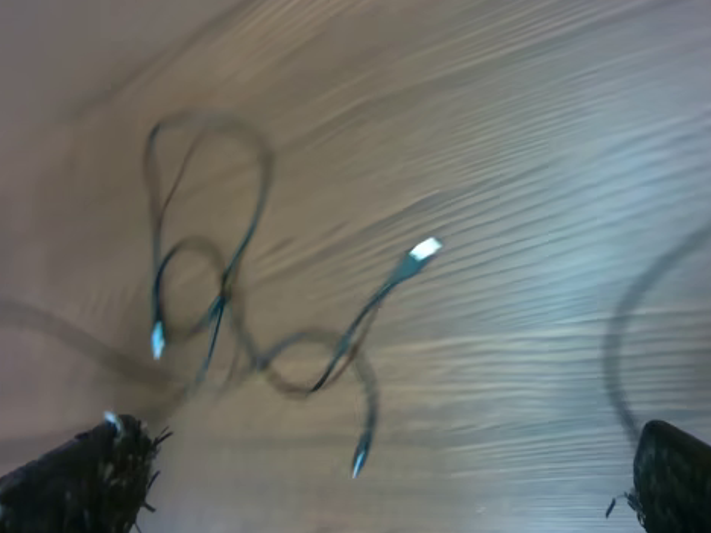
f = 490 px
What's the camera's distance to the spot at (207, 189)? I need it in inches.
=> 22.0 inches.
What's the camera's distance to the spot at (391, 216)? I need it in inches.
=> 17.1 inches.
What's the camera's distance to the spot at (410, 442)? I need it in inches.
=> 16.9 inches.
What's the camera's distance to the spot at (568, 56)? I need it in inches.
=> 13.7 inches.
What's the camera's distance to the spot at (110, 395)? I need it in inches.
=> 26.3 inches.
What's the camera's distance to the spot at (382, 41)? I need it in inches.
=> 17.1 inches.
